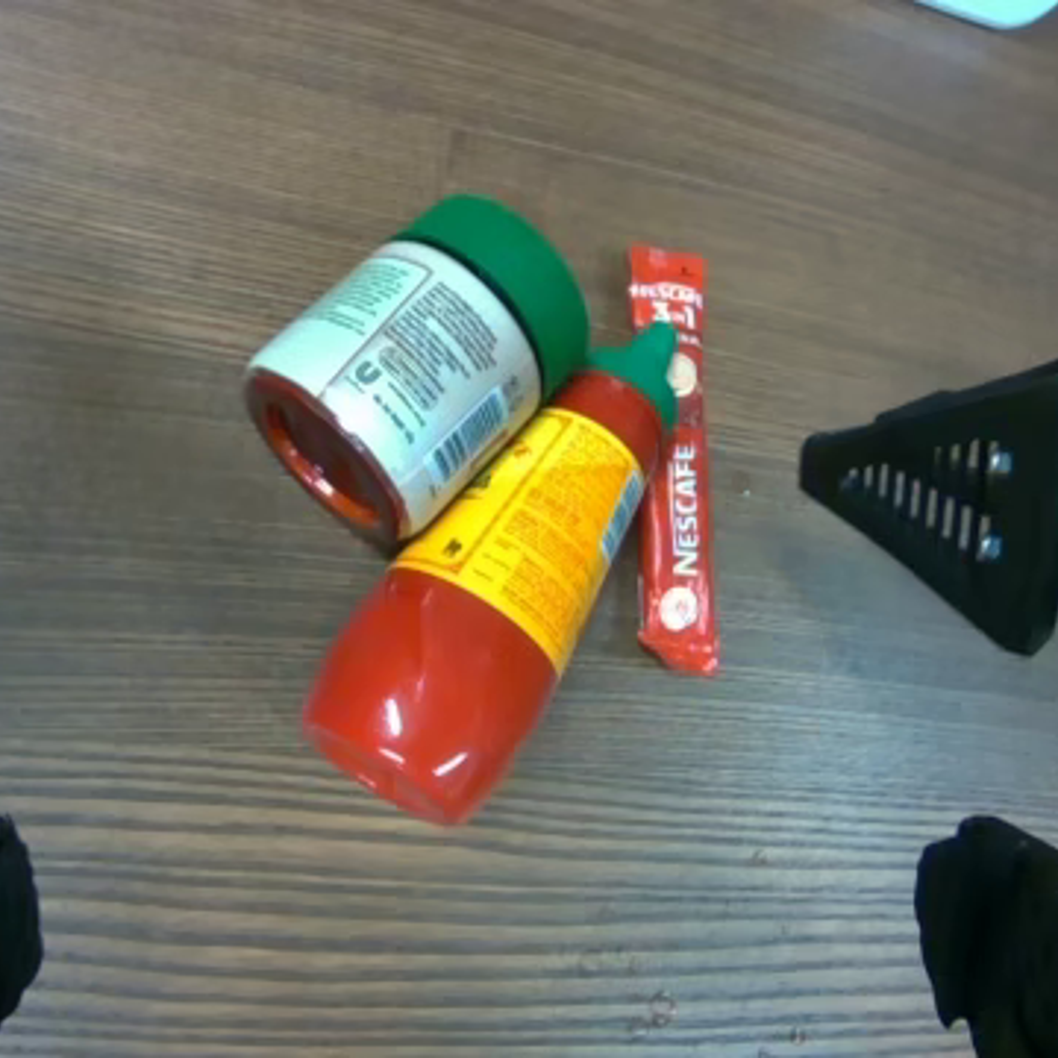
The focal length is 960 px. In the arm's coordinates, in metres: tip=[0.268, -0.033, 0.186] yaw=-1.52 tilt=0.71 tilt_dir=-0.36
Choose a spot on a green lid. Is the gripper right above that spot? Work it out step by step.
Green lid: at (468, 224)
Spot straight below the gripper: (264, 763)
Offset right in the image ~ 0.041 m
Offset up in the image ~ 0.149 m
Image right, in the arm's axes = (cos(yaw), sin(yaw)) = (cos(-1.52), sin(-1.52)) = (0.051, -0.999)
Image up, in the arm's axes = (-sin(yaw), cos(yaw)) = (0.999, 0.051)
Move = offset right * image right + offset up * image up = 0.041 * (0.051, -0.999) + 0.149 * (0.999, 0.051) = (0.151, -0.033) m
Goal = tip + move = (0.268, -0.033) + (0.151, -0.033) = (0.419, -0.066) m
Distance to move = sqrt(0.151**2 + (-0.033)**2) = 0.155 m
Lined up (within 0.02 m)? 0.155 >= 0.02, so no
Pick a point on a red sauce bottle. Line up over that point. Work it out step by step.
Red sauce bottle: at (448, 659)
Spot straight below the gripper: (264, 763)
Offset right in the image ~ 0.038 m
Offset up in the image ~ 0.028 m
Image right, in the arm's axes = (cos(yaw), sin(yaw)) = (cos(-1.52), sin(-1.52)) = (0.051, -0.999)
Image up, in the arm's axes = (-sin(yaw), cos(yaw)) = (0.999, 0.051)
Move = offset right * image right + offset up * image up = 0.038 * (0.051, -0.999) + 0.028 * (0.999, 0.051) = (0.030, -0.037) m
Goal = tip + move = (0.268, -0.033) + (0.030, -0.037) = (0.298, -0.070) m
Distance to move = sqrt(0.030**2 + (-0.037)**2) = 0.048 m
Lined up already (within 0.02 m)? 0.048 >= 0.02, so no
